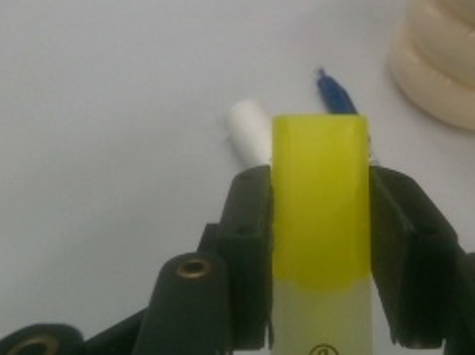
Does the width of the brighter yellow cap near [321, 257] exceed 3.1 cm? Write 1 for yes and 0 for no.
0
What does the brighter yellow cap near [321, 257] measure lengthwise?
3.4 cm.
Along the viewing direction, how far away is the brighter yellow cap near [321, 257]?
8.3 cm.
